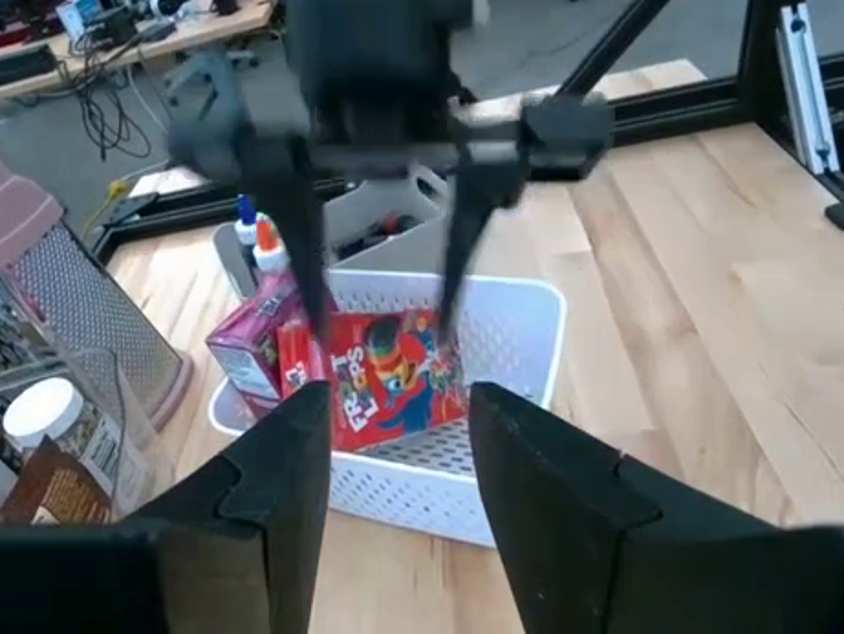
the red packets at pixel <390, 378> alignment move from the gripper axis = Right by 14mm / down by 103mm.
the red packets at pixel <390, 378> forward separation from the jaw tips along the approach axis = 220mm.
